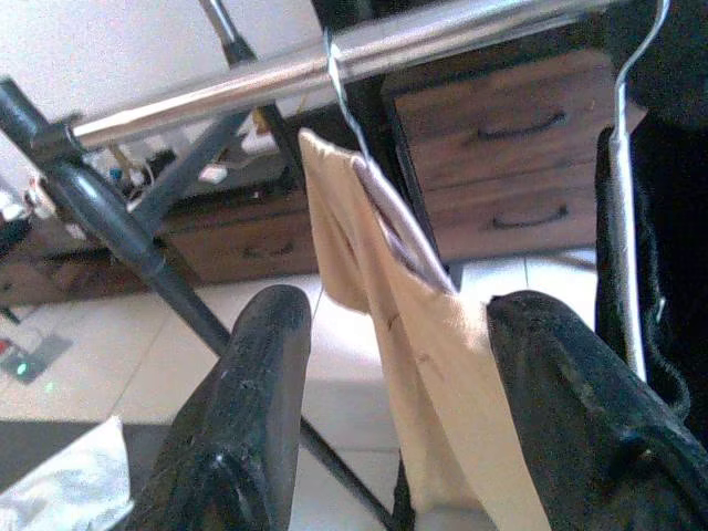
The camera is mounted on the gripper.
Of the spot at pixel [399, 61] and the spot at pixel [64, 446], the more remote from the camera is the spot at pixel [64, 446].
Of the spot at pixel [513, 23] and the spot at pixel [499, 251], the one in front from the camera's view is the spot at pixel [513, 23].
The spot at pixel [399, 61] and the spot at pixel [438, 187] sit about 0.71 metres from each other.
The camera sees the spot at pixel [624, 373] at a depth of 0.07 metres.
The spot at pixel [519, 261] appears at a camera distance of 1.02 metres.
